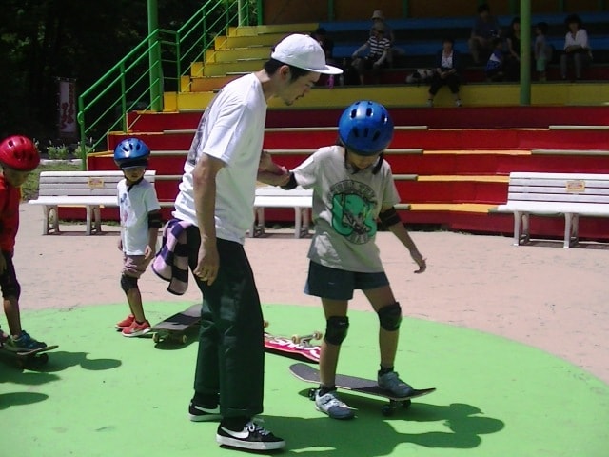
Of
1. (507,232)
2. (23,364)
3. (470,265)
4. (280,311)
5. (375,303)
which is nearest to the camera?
(375,303)

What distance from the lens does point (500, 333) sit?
6551 mm

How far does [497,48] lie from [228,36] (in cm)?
647

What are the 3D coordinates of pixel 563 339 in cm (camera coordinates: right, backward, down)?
(191, -636, 82)

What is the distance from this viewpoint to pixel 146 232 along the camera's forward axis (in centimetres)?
642

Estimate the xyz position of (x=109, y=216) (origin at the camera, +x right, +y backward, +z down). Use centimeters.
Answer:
(-302, -1342, -18)

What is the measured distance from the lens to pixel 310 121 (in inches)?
565

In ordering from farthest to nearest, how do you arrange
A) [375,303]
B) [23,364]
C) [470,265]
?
[470,265]
[23,364]
[375,303]

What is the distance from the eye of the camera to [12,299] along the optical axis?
564cm

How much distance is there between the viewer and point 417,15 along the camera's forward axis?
18859 mm

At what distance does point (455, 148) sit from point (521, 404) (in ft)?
28.5

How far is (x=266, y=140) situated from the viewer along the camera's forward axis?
13664 mm

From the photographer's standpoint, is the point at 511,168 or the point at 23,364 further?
the point at 511,168

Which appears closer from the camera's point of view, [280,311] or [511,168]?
[280,311]

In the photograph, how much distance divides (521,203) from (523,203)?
0.08 feet

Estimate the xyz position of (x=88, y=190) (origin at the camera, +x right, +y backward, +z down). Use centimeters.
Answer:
(-314, -1257, -55)

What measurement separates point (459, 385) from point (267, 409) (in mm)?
1234

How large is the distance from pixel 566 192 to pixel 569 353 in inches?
209

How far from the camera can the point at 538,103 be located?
14.4 m

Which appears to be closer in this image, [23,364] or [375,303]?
[375,303]

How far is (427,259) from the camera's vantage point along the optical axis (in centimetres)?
980

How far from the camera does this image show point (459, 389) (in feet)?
17.0

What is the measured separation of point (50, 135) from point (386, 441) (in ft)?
112
